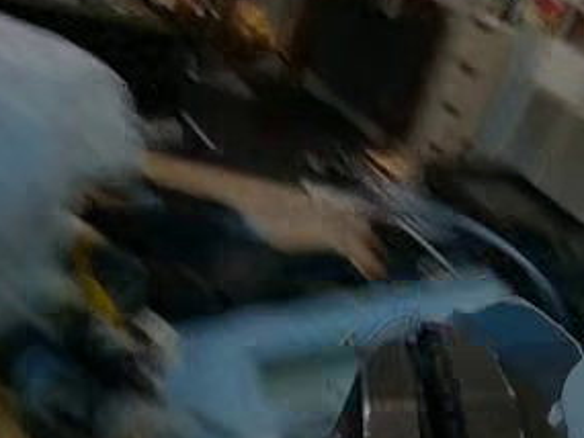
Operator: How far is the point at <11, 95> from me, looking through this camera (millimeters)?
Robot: 347 mm
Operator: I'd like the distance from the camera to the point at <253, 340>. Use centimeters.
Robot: 37.4 cm
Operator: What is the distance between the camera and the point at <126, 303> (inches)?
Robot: 16.0 in
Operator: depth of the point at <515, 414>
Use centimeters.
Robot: 7.9 cm
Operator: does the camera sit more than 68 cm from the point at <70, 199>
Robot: nope
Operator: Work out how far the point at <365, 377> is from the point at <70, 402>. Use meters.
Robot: 0.296 m
